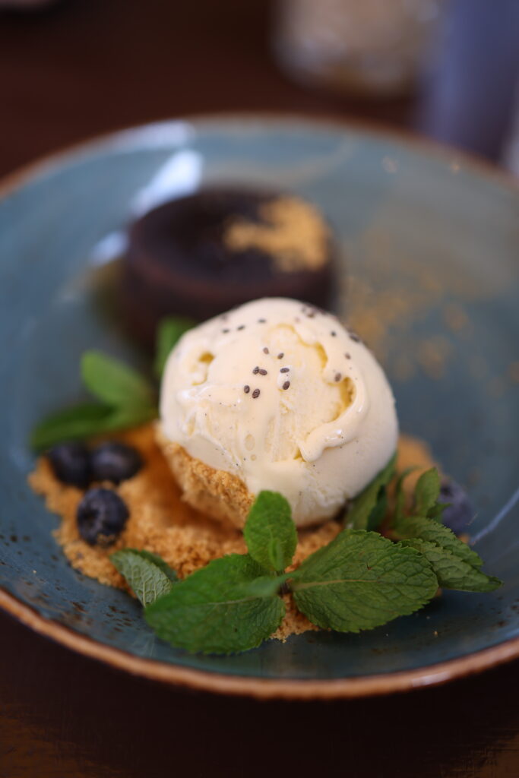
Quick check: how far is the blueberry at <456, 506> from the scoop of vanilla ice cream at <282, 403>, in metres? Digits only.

0.055

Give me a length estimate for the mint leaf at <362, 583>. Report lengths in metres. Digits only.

0.032

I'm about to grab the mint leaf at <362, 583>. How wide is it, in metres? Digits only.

0.022

